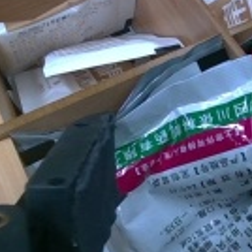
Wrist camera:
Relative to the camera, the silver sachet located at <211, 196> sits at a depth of 0.12 m.
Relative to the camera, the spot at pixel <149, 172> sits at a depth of 0.11 m.
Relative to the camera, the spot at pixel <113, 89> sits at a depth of 0.11 m.
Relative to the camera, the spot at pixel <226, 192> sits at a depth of 0.11 m.
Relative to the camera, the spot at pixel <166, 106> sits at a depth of 0.11 m.
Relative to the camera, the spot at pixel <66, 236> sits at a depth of 0.07 m.
